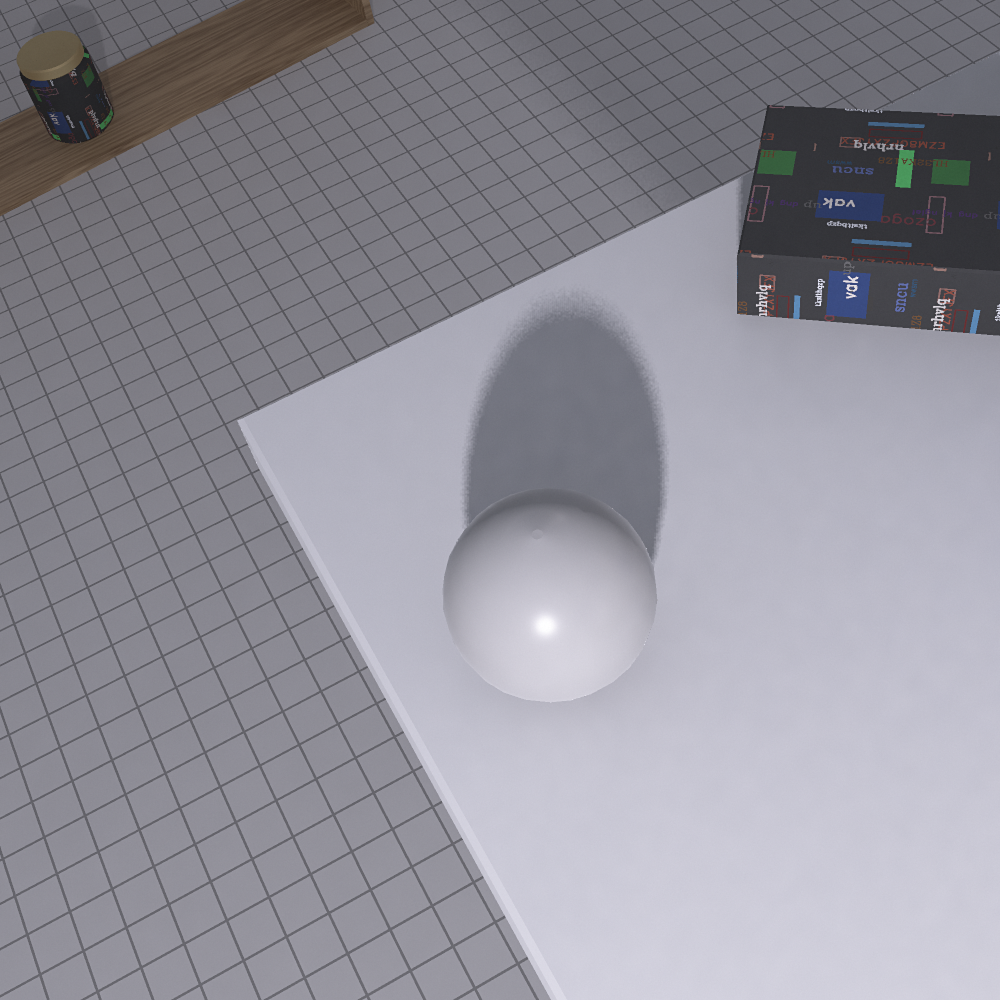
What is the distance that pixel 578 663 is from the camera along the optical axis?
1.163 ft

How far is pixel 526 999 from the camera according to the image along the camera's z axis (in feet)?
3.613

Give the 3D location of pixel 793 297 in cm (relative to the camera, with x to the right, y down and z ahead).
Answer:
(9.3, -6.4, 45.0)

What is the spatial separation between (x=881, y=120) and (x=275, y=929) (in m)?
0.897

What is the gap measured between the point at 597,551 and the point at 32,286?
4.731ft

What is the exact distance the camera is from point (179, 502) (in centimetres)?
143.6

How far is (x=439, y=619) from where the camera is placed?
1.347 feet

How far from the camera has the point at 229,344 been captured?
1.555 meters

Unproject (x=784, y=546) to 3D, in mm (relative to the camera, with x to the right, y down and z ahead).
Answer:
(82, 13, 409)

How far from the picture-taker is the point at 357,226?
1.638 m

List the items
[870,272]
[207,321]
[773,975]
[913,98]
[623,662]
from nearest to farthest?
[773,975] → [623,662] → [870,272] → [913,98] → [207,321]

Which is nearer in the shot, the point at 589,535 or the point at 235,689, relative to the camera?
the point at 589,535

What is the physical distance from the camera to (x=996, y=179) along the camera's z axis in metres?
0.444

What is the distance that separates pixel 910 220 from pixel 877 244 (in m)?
0.014

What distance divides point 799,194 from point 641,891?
225 millimetres

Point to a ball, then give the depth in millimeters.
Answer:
(549, 594), 349 millimeters

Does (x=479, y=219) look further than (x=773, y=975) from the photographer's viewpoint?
Yes

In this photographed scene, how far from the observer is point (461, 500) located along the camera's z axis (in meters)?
0.434
